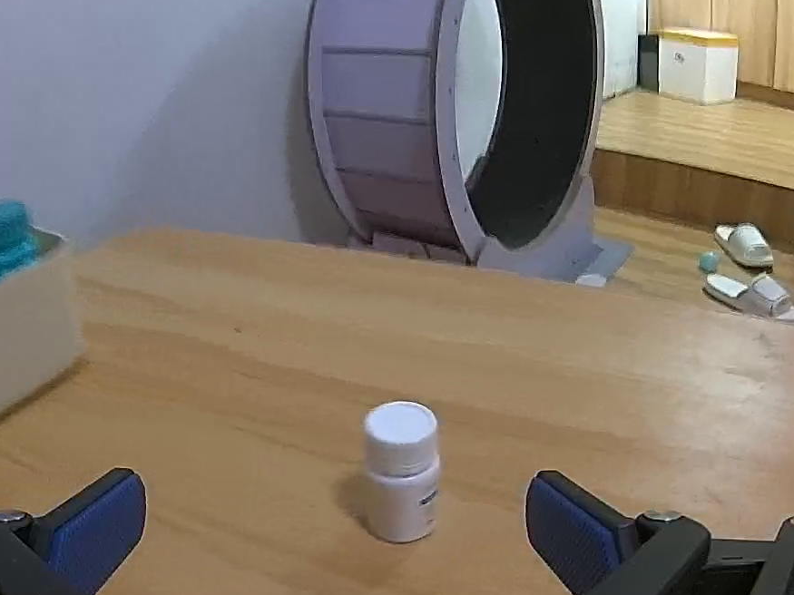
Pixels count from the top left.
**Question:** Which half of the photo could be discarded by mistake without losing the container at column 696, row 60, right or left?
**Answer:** left

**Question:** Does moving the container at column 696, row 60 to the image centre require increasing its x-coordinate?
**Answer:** no

